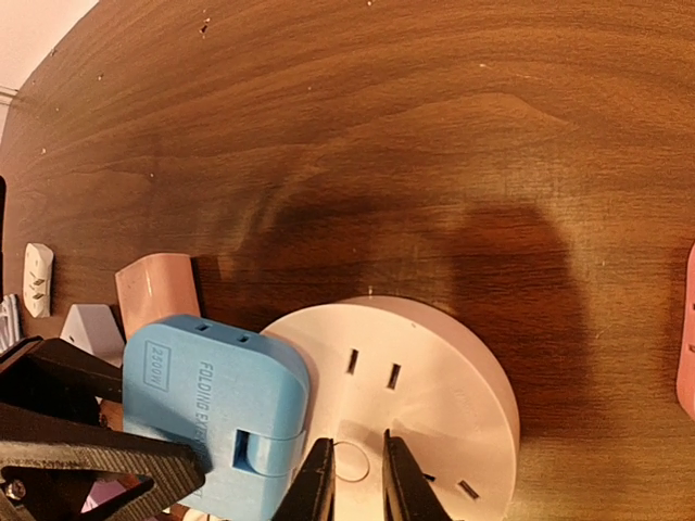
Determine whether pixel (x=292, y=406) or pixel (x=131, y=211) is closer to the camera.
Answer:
pixel (x=292, y=406)
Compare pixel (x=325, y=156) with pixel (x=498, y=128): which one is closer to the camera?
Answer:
pixel (x=498, y=128)
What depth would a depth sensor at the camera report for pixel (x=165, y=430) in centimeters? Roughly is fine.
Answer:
9
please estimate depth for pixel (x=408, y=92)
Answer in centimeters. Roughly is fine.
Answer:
13
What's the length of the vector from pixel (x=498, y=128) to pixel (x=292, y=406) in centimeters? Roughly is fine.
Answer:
11
